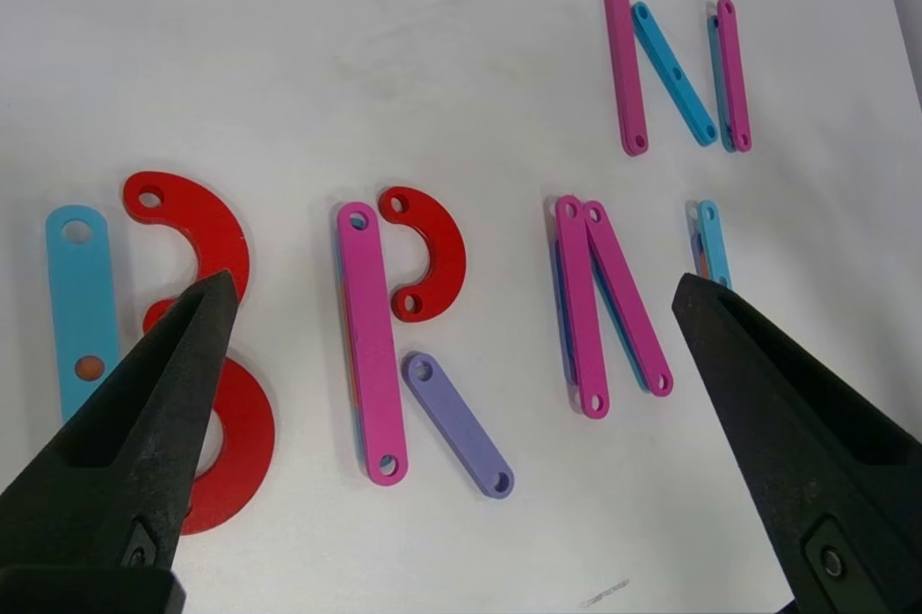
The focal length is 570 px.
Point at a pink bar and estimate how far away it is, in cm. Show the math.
Position in the image: (358, 227)
Edges: (355, 202), (388, 484)
Apparent size = √((388 - 355)² + (484 - 202)²) = 284 px
True size ≈ 13.1 cm
Distance = focal length · true size / apparent size = 570 · 13.1 / 284 = 26.3 cm
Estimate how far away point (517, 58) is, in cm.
34.8
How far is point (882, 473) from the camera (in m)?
0.072
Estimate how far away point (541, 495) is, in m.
0.308
